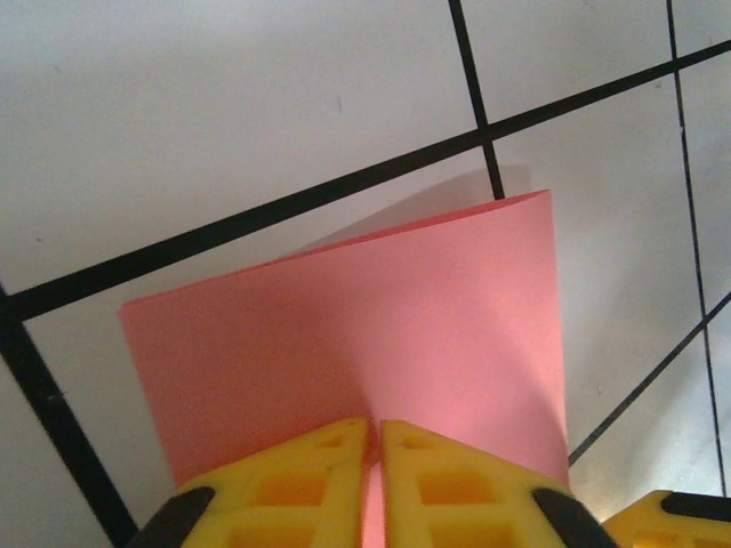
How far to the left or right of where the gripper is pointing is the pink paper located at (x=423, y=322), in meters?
Right 0.011 m
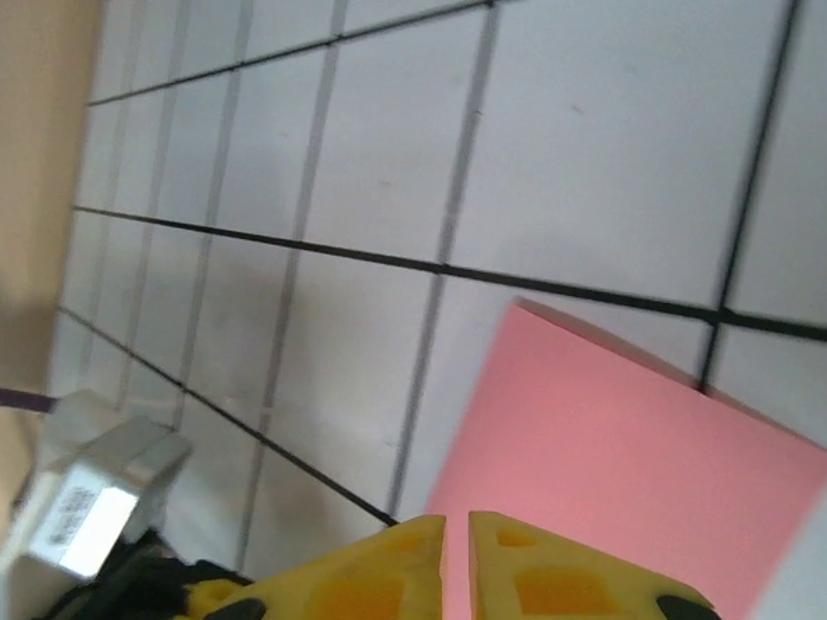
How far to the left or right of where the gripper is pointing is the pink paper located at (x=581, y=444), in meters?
Right 0.039 m
